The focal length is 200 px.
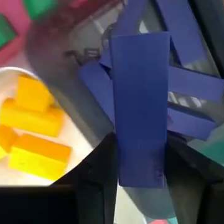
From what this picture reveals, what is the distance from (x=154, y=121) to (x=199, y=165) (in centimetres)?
2.6

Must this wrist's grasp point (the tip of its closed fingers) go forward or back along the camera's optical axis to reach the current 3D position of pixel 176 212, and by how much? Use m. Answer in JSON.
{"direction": "back", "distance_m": 0.031}

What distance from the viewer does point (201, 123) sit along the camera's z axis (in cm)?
21.8

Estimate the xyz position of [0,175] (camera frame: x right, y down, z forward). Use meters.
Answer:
(-0.125, 0.072, 0.228)

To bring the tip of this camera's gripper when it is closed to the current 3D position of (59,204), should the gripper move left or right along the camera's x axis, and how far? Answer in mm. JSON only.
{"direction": "left", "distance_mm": 22}

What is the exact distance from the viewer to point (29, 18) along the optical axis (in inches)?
7.86

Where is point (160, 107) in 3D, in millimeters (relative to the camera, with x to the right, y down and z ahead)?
(21, -2, 88)

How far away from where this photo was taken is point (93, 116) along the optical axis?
18.0 cm

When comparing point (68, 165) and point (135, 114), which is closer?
point (135, 114)

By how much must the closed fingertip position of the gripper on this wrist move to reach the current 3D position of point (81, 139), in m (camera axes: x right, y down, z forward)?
(-0.050, 0.015, 0.136)

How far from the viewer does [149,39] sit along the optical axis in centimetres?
8.0

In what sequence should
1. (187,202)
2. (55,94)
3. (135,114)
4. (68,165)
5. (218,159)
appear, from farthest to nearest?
(68,165), (218,159), (55,94), (135,114), (187,202)

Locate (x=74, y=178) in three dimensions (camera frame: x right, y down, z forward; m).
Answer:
(-0.012, 0.021, 0.063)

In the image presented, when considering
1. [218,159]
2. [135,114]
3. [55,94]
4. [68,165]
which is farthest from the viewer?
[68,165]

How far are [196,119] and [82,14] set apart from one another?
0.158 m

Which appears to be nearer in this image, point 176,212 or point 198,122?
point 176,212

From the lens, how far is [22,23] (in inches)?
7.99

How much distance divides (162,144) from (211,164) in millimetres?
25

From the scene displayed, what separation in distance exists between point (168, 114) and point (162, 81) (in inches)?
5.41

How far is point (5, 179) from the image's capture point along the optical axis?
23.1cm

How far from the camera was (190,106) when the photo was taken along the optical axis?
0.224 metres

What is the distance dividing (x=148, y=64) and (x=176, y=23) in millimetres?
125

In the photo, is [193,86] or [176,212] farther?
[193,86]

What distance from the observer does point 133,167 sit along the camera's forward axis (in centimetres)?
9.9

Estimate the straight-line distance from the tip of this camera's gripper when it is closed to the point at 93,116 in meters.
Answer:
0.079

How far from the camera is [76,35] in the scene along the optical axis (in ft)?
0.672

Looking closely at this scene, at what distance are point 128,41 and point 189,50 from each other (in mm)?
130
